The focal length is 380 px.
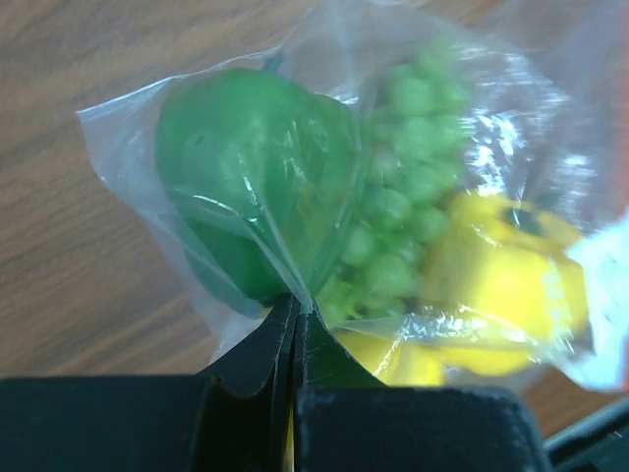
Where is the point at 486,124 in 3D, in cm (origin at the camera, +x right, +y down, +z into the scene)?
(8.9, -6.2, 20.4)

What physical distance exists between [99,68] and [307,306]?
14.7 centimetres

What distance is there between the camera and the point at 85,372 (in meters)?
0.21

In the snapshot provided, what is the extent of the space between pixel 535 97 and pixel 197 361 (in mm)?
243

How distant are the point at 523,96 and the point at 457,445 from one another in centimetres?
22.5

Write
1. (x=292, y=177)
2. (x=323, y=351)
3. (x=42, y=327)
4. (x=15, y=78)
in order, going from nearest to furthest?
1. (x=323, y=351)
2. (x=292, y=177)
3. (x=15, y=78)
4. (x=42, y=327)

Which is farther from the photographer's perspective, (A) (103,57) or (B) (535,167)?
(B) (535,167)

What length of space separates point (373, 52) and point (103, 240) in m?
0.17

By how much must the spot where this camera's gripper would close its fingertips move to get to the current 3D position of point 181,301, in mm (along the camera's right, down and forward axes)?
(-69, 10, 63)

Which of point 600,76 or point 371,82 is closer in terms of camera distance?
point 371,82

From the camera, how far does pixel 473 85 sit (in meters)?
0.20

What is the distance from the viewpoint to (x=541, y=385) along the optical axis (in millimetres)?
268

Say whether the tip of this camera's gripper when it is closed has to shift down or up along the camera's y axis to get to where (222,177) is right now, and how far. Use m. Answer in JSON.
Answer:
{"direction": "up", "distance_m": 0.047}

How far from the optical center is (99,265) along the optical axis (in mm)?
199

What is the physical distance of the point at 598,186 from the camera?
224 mm

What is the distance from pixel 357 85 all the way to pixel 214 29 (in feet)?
0.23

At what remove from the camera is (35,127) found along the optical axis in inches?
6.95

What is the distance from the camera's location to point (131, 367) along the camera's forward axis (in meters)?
0.22

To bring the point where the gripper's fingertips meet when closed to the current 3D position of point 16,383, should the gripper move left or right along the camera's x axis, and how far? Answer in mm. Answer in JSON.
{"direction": "left", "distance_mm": 19}

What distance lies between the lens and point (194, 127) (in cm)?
14.8

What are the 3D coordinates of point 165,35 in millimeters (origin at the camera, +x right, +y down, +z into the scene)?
(-71, -93, 173)

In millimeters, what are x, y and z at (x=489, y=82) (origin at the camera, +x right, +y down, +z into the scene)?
(90, -83, 202)

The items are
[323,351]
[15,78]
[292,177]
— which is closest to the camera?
[323,351]

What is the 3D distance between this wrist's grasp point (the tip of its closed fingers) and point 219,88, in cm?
8.9

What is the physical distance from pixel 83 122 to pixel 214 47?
7.1 cm

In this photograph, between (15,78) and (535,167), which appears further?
(535,167)

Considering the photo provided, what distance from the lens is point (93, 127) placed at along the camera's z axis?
0.18 meters
